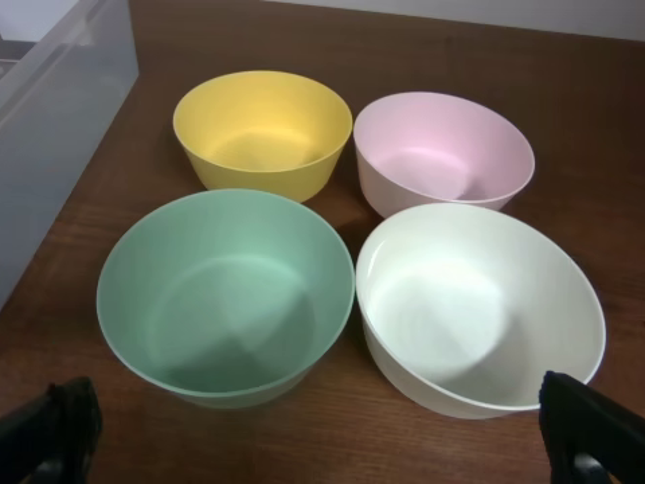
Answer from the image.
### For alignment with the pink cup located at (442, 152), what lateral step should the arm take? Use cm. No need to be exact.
Right by 11 centimeters

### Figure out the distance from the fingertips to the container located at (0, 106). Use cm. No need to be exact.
Approx. 21 centimeters

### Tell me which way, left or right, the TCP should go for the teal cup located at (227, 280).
Left

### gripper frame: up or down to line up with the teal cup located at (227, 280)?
Down

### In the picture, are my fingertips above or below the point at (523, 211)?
Below

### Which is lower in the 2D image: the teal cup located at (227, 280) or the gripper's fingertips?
The gripper's fingertips

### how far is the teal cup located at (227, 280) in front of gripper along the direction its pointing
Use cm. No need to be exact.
Approx. 15 centimeters

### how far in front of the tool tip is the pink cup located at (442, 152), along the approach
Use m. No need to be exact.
Approx. 0.28 meters

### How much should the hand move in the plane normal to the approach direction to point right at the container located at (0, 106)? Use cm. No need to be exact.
Left by 15 centimeters, up by 4 centimeters

